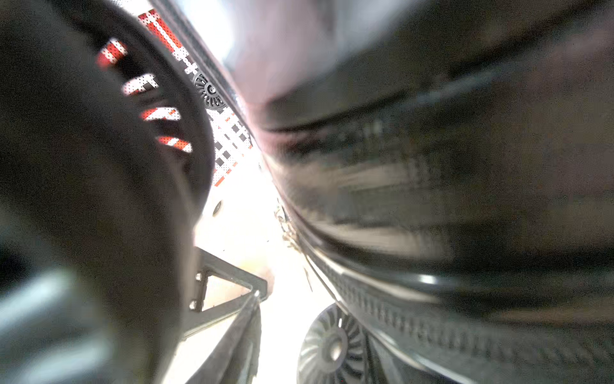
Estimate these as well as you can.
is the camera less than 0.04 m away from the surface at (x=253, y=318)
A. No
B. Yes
A
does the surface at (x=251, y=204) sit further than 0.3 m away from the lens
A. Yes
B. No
A
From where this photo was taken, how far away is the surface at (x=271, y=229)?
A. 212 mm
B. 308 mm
B
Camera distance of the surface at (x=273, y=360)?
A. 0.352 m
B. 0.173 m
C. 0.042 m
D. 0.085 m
B
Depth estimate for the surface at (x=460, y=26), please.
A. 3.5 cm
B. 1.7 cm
A
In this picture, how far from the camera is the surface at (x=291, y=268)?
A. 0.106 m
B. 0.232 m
B
